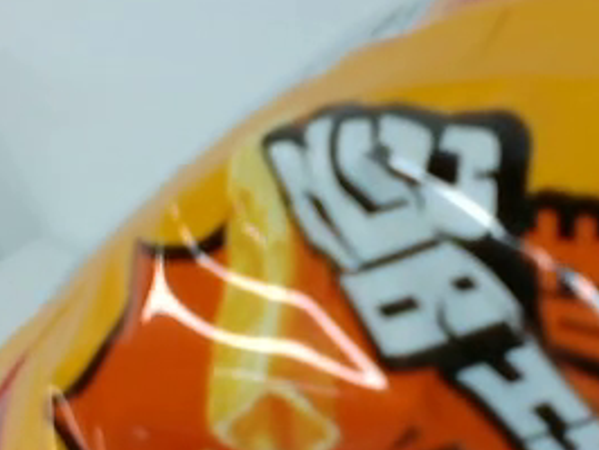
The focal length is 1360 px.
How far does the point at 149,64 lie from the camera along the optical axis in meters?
0.749

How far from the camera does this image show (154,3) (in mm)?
707

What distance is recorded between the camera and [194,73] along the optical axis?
0.714 meters

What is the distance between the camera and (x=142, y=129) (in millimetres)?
805
